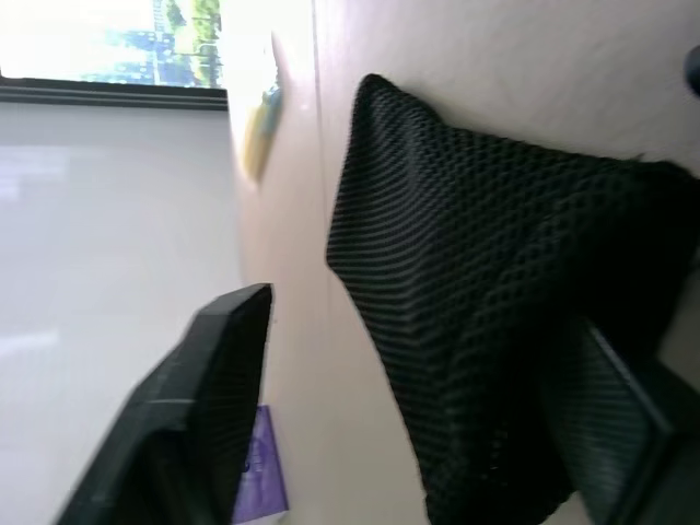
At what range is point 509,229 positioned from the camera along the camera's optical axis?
0.093 metres

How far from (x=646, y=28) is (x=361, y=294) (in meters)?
0.117

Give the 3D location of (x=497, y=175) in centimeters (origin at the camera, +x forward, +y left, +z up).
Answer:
(10.0, -3.3, 2.1)

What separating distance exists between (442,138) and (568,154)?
1.57 inches

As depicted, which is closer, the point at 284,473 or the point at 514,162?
the point at 514,162

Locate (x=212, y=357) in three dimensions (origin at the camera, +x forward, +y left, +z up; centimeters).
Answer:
(6.7, 2.2, -1.4)

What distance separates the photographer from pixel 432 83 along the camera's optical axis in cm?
14.1

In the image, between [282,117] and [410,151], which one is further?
[282,117]

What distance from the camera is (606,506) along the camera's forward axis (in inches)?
2.64

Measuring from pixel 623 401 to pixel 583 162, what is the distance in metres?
0.045

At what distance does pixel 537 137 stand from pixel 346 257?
10.0cm

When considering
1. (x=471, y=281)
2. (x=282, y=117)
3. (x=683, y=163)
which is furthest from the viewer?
(x=282, y=117)

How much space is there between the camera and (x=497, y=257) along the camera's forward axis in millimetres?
92

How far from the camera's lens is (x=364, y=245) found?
16.9 centimetres

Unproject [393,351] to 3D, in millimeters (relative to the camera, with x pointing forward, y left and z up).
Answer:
(139, -13, -27)

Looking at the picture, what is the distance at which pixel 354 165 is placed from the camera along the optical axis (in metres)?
0.180

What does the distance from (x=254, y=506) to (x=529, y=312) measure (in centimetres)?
47.4

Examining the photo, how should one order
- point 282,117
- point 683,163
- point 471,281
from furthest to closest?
point 282,117, point 471,281, point 683,163

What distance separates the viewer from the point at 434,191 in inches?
4.64

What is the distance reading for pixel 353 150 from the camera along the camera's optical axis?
18.1 cm

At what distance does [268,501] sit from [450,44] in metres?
0.474

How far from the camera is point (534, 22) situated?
0.324 feet

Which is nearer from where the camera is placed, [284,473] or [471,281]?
[471,281]
